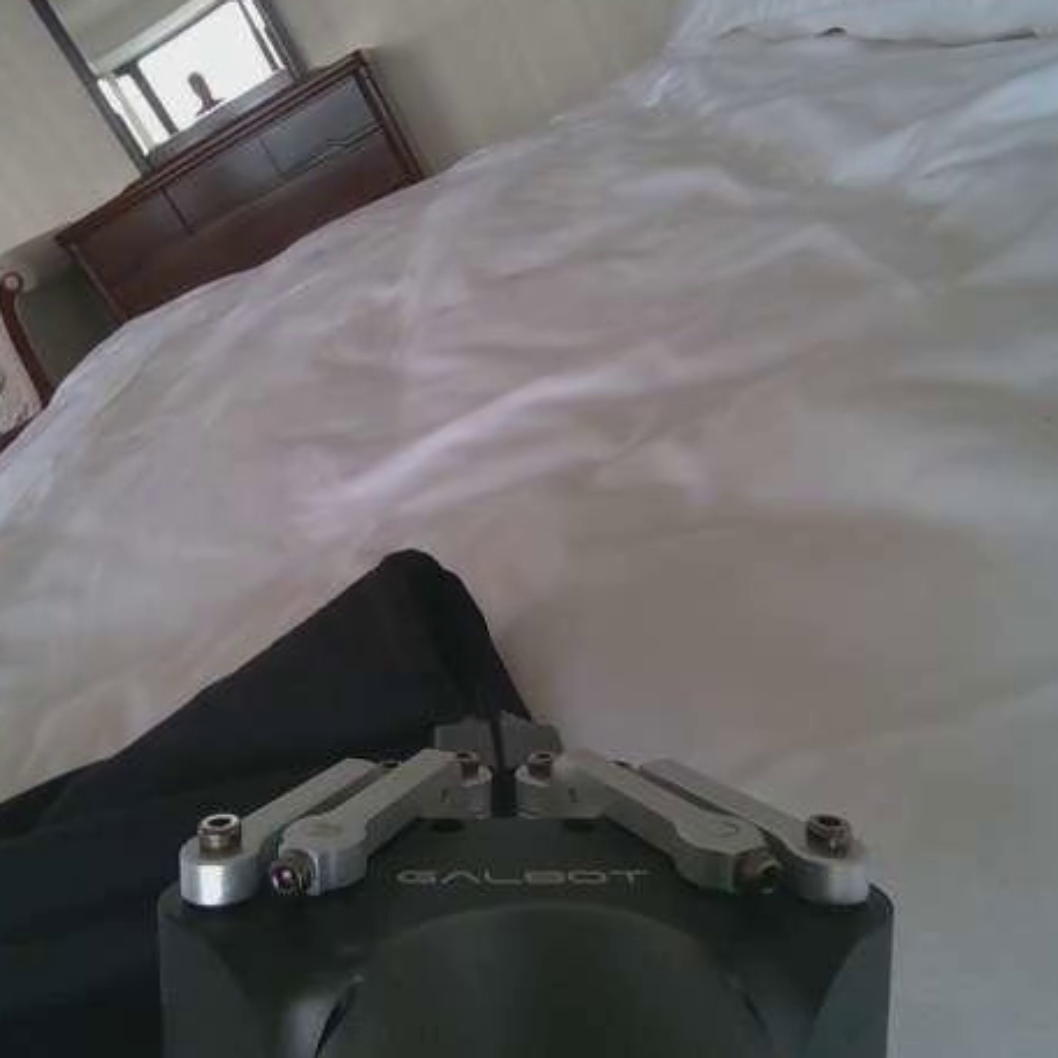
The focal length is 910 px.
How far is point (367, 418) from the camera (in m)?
0.569
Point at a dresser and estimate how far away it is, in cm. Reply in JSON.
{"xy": [321, 151], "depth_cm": 284.9}
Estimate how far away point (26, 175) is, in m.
3.304
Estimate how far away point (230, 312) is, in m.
1.192
